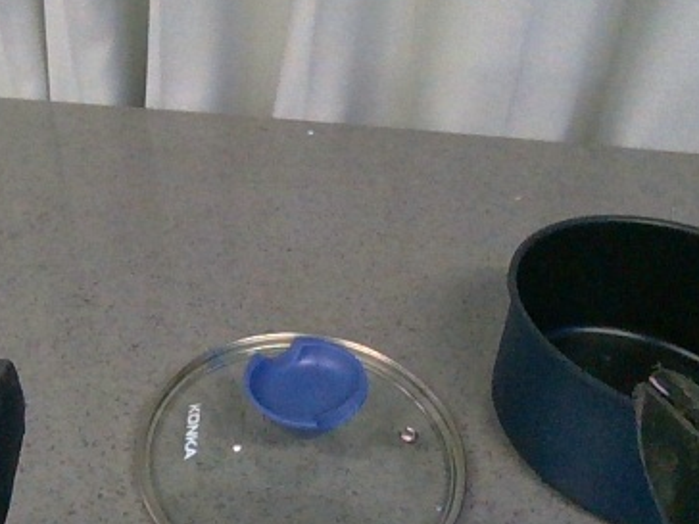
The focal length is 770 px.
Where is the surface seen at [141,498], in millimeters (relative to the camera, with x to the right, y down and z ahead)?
(-102, 116, 370)

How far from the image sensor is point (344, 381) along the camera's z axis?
0.383m

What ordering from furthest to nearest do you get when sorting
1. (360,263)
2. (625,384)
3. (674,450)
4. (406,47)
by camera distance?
(406,47)
(360,263)
(625,384)
(674,450)

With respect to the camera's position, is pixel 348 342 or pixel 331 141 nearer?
pixel 348 342

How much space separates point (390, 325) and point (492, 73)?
1.058 ft

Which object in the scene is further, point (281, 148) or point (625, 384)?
point (281, 148)

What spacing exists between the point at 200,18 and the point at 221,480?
458 mm

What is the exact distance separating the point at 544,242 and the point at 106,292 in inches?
10.99

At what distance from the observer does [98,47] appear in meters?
0.696

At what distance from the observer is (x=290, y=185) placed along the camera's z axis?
647 millimetres

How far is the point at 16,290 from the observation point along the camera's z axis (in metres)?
0.496

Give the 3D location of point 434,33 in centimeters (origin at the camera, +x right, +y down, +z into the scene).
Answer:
(7.7, -21.1, 71.3)

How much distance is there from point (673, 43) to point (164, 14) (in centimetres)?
44.8

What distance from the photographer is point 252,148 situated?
69.8 centimetres

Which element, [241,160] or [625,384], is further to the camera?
[241,160]

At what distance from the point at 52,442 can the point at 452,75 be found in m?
0.497

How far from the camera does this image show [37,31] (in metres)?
0.707

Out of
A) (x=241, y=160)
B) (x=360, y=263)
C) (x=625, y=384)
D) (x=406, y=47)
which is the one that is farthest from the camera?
(x=406, y=47)

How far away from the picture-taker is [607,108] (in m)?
0.759

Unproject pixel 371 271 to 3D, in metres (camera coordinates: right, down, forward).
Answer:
(0.014, 0.006, 0.551)

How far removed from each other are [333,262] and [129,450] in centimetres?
21.5

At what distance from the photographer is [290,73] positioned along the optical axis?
721 millimetres

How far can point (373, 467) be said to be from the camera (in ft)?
1.319
